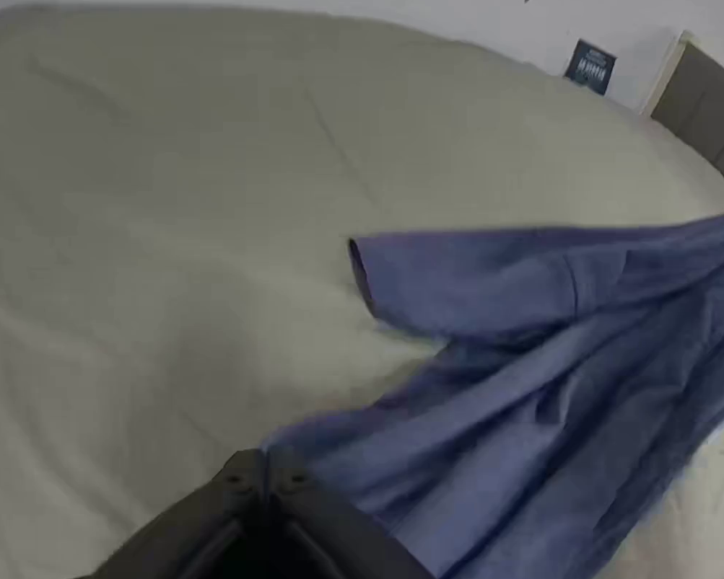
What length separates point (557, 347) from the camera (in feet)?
0.85

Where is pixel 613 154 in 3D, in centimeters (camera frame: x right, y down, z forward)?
(49.4, -24.8, 68.2)

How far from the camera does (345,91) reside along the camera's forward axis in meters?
0.52

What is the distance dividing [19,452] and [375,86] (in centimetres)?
59.6

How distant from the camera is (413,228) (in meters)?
0.36

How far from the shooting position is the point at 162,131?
1.202 feet

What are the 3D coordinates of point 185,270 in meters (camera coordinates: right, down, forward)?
(-0.124, -0.013, 0.272)

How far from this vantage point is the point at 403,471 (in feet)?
0.66

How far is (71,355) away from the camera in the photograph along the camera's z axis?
211mm

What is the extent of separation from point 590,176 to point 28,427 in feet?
2.39

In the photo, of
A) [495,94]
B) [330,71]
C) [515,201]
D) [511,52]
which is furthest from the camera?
[511,52]

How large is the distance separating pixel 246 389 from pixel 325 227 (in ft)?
0.51

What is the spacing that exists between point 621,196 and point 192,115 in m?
0.62

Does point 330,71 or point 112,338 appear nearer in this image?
point 112,338

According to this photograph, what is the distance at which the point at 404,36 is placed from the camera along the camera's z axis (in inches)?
32.30

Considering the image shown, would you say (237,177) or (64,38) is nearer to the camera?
(237,177)

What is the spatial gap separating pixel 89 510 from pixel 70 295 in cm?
14.9

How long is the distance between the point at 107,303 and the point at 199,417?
105 mm

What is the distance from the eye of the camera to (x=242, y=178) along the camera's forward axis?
346 mm

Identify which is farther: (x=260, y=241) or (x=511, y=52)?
(x=511, y=52)

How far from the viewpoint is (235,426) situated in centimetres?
22.1

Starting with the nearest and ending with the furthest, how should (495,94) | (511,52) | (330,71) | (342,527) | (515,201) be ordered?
(342,527) → (515,201) → (330,71) → (495,94) → (511,52)

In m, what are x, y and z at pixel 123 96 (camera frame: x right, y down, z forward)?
(-0.276, -0.237, 0.398)
